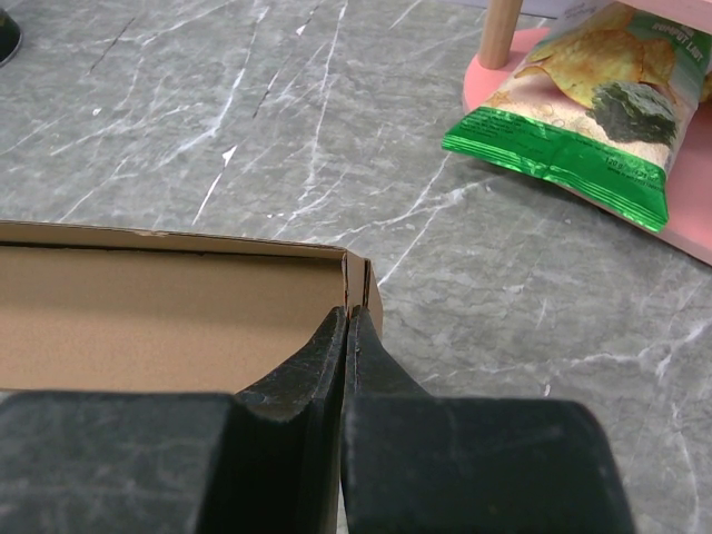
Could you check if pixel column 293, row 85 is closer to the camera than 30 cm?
No.
